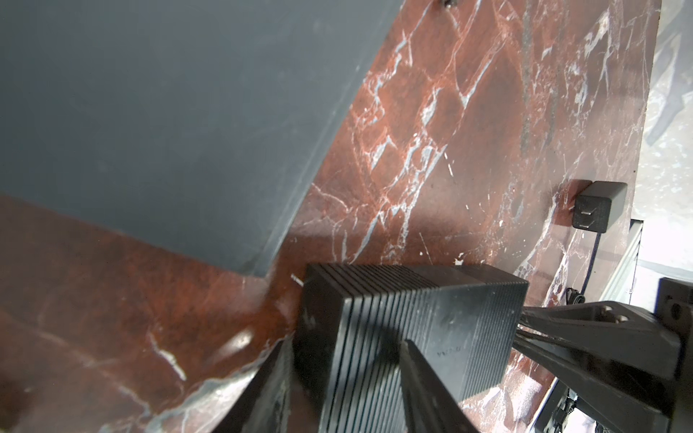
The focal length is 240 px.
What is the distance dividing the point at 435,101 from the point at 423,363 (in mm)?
106

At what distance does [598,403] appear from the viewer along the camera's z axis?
0.455 ft

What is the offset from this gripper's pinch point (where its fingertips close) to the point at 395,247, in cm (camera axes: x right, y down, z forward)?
(2.6, -3.6, 2.8)

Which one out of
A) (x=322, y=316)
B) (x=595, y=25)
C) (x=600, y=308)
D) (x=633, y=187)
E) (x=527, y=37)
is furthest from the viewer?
(x=633, y=187)

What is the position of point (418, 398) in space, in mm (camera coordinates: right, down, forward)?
(21, 49, 70)

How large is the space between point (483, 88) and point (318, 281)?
133 millimetres

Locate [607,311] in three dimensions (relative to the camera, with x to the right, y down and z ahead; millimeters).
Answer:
(182, 62, 168)

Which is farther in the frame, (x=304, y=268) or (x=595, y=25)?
(x=595, y=25)

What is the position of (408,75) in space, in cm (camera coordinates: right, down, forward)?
(2.8, -5.8, 10.7)

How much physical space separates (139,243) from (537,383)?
1.373ft

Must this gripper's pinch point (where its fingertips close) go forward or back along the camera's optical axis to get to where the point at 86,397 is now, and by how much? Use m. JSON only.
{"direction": "back", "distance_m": 0.026}

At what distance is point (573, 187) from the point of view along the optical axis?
0.781 feet

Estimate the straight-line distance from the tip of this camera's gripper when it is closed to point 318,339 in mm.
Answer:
15

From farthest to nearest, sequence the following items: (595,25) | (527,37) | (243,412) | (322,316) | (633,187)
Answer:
(633,187), (595,25), (527,37), (322,316), (243,412)

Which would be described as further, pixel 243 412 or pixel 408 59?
pixel 408 59

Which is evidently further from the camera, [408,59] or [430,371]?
[408,59]

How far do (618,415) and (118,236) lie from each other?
242mm

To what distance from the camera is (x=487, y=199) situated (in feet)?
0.523

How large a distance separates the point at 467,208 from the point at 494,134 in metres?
0.046

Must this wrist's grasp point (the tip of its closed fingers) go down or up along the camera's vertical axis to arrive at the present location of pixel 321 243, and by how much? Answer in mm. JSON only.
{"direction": "up", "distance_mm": 40}

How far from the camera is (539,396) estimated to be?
1.032 ft

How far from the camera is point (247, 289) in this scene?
87 mm

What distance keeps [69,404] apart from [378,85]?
0.448 feet

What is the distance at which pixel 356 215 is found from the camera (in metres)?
0.106

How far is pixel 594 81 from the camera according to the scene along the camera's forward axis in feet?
0.710

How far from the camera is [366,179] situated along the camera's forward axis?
10.5 centimetres

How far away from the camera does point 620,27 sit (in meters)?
0.225
